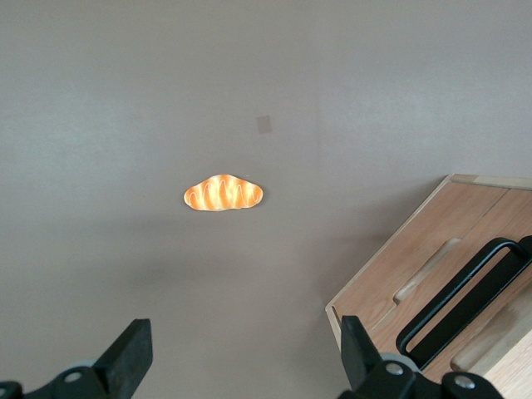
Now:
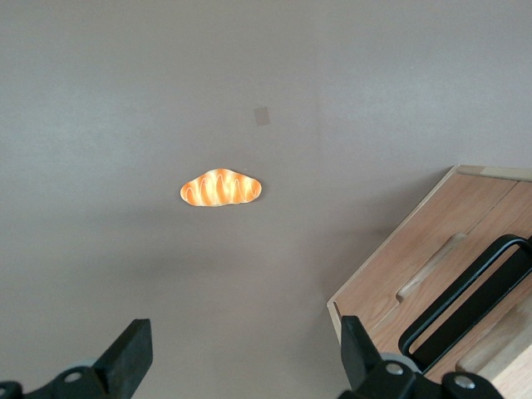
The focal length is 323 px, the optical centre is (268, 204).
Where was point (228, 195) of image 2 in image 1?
[230, 200]
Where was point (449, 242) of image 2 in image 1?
[444, 246]
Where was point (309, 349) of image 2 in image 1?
[307, 353]
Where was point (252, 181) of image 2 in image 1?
[254, 187]
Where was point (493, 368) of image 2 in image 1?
[485, 363]
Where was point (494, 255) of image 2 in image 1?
[486, 257]
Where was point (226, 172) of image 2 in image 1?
[229, 178]
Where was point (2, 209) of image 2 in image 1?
[8, 211]
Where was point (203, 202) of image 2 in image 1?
[206, 206]
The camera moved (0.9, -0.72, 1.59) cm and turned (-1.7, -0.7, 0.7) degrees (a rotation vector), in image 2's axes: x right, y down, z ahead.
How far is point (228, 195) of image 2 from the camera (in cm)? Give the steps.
Match in image 1: (230, 200)
Lens distortion: small
Corrected for the turn = (230, 200) rotated by (1.7, 0.7, -0.7) degrees = (234, 191)
Parallax in x = 234 - 228 = 6 px, too small to triangulate
Depth ≈ 52.9 cm
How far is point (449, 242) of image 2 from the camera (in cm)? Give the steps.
Match in image 1: (444, 246)
Lens distortion: small
Corrected for the turn = (444, 246) rotated by (1.7, 0.7, -0.7) degrees = (449, 234)
Parallax in y = 234 - 242 = -8 px, too small to triangulate
Depth ≈ 42.1 cm
